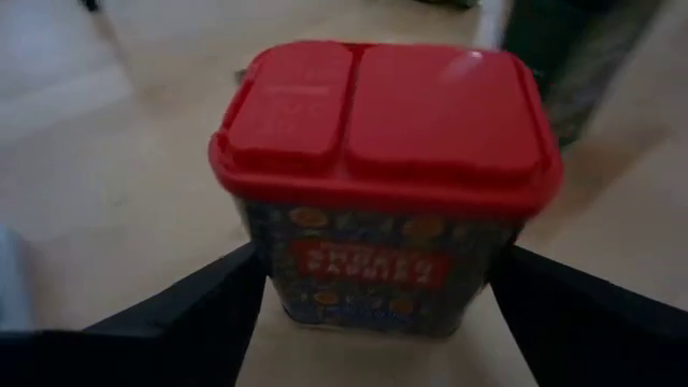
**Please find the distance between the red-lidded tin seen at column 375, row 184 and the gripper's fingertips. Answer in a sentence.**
Right now, the red-lidded tin seen at column 375, row 184 is 2.0 in from the gripper tips.

